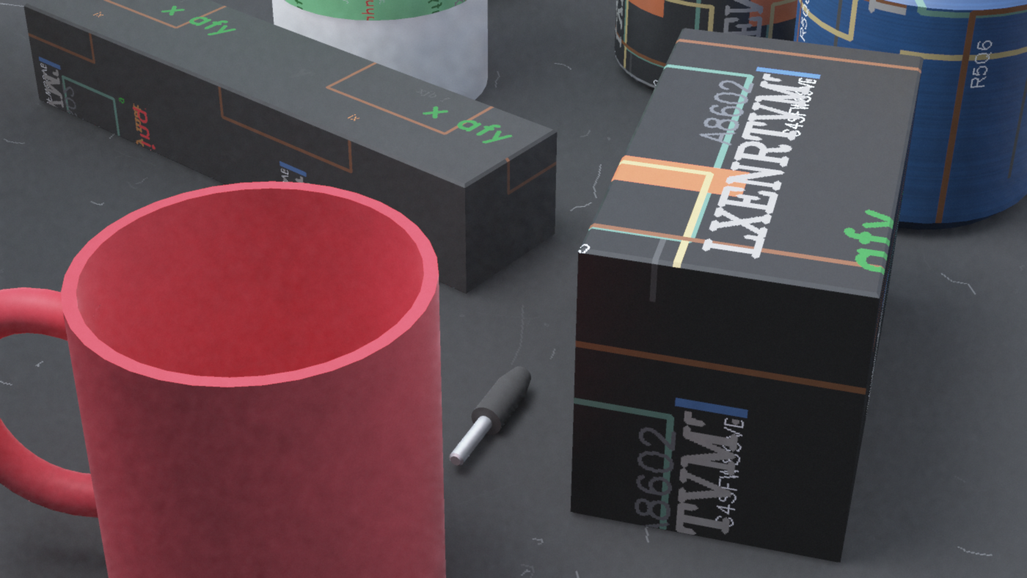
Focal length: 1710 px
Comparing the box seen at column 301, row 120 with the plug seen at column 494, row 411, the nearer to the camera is the plug.
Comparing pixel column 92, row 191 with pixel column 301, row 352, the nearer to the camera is pixel column 301, row 352.
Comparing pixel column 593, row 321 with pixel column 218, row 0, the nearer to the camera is pixel column 593, row 321.
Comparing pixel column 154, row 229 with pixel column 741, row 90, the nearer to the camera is pixel column 154, row 229.
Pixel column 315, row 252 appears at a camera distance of 39.1 cm.
